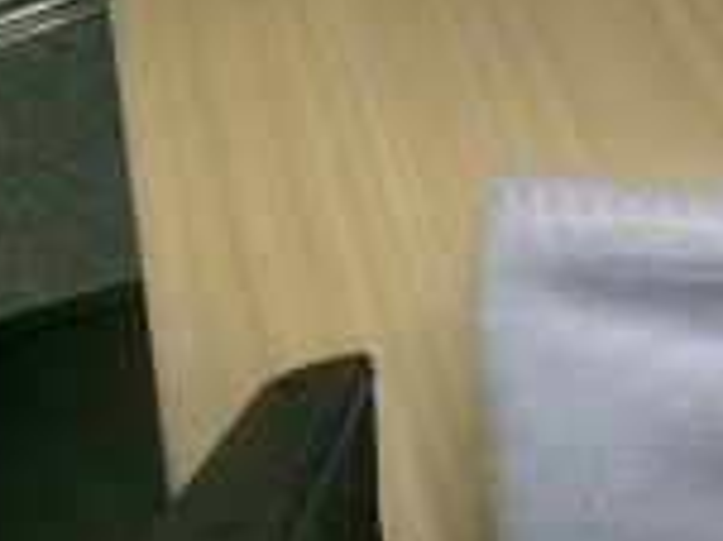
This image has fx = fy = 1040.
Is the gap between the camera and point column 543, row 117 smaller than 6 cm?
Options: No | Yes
No
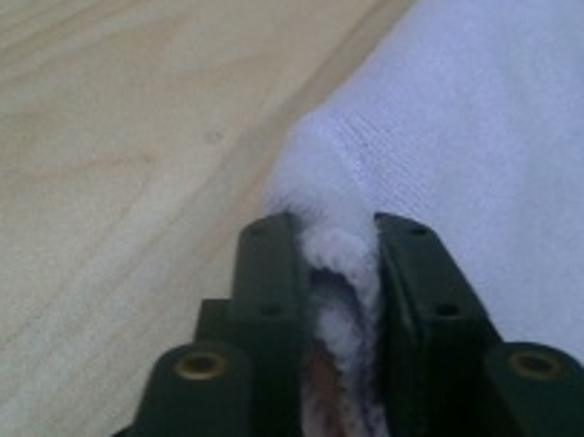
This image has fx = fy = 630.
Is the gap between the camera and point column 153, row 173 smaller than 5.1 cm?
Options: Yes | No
No
